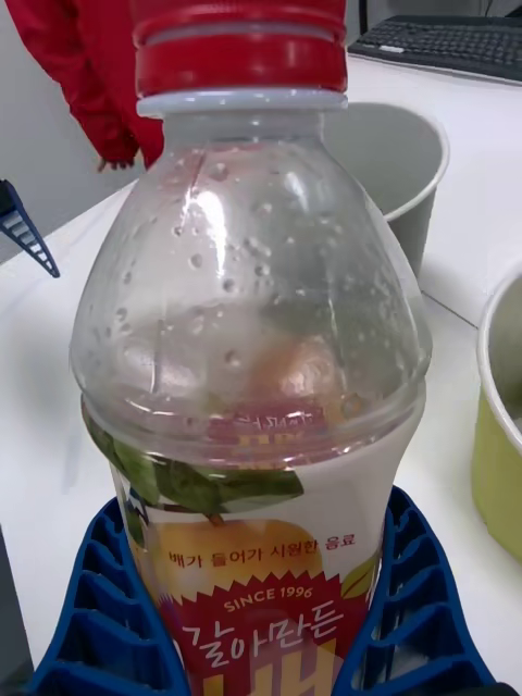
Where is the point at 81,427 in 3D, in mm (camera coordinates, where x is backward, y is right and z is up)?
(-553, -228, -100)

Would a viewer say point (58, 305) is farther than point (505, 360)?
Yes

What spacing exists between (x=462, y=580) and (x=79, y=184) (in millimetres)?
1570

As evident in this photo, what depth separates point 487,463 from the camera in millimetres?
310

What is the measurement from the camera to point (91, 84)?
892 millimetres

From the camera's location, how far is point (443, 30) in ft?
2.897

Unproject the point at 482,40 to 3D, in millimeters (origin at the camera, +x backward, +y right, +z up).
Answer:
(-817, 437, 601)

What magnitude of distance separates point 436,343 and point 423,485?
0.571ft

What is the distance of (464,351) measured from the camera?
0.494 meters

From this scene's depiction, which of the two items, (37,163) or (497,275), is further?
(37,163)

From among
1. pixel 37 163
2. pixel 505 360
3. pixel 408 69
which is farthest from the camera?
pixel 37 163

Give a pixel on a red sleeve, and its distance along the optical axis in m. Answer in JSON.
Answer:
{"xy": [76, 76], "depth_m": 0.871}

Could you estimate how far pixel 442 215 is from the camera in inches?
24.35

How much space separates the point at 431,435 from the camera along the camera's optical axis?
0.450 meters

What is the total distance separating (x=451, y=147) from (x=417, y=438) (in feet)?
1.694

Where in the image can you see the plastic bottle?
[250,381]

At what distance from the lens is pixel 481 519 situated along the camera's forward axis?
0.396 metres

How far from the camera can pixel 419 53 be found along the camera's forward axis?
0.856 metres

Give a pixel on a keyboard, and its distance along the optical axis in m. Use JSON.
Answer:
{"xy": [446, 44], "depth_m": 0.849}

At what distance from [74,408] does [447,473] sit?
46.4 cm
